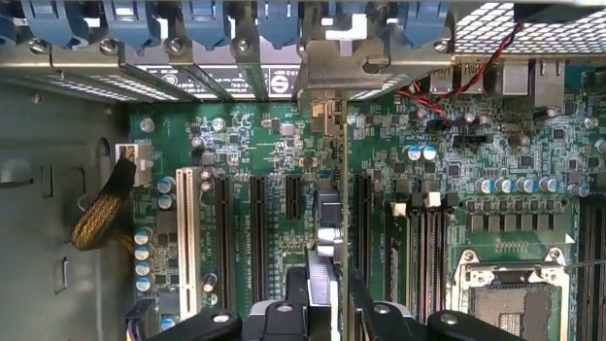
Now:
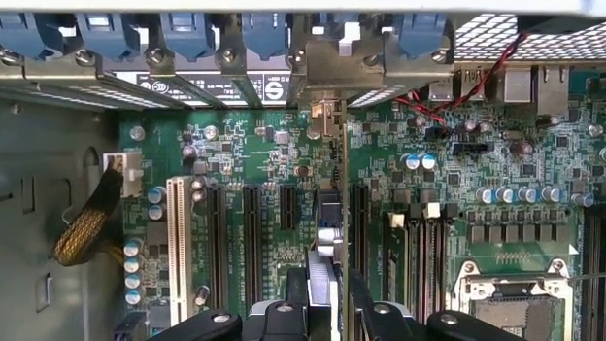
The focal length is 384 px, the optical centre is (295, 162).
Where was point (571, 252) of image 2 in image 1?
[567, 241]
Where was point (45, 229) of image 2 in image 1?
[62, 215]
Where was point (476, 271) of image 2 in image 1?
[475, 259]
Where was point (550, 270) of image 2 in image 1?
[547, 258]
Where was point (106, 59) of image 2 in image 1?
[128, 48]
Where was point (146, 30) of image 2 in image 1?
[165, 21]
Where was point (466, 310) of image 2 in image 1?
[466, 297]
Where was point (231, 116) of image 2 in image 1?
[238, 108]
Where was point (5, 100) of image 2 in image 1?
[28, 89]
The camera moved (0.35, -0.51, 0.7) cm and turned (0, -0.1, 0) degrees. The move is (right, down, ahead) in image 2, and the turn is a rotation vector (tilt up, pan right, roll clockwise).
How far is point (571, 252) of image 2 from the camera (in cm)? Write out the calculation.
Same point in image 1: (567, 241)
Lens distortion: small
With the camera's turn undone = (567, 241) rotated by (0, 0.1, 0) degrees = (568, 241)
Parallax in y = 241 − 252 = -11 px
Pixels from centre = 241 − 162 = 79 px
Depth = (focal length × move down − pixels from centre × move ahead) ÷ parallax = (384 × (-0.51) − 79 × 0.7) ÷ (-11) = (-195.84 − 55.3) ÷ (-11) = -251.14 ÷ (-11) = 22.8 cm
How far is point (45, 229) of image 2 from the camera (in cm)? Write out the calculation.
Same point in image 1: (62, 215)
Lens distortion: small
With the camera's turn undone = (62, 215) rotated by (0, 0.1, 0) degrees = (63, 215)
Parallax in x = 63 − 45 = 18 px
Pixels from centre = 63 − 295 = -232 px
Depth = (focal length × move right − pixels from centre × move ahead) ÷ parallax = (384 × 0.35 − (-232) × 0.7) ÷ 18 = (134.4 − (-162.4)) ÷ 18 = 296.8 ÷ 18 = 16.5 cm
